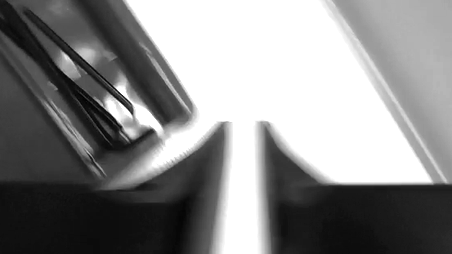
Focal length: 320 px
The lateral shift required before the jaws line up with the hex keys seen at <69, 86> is 164 millimetres to the left.
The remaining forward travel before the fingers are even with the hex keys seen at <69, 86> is 104 millimetres.
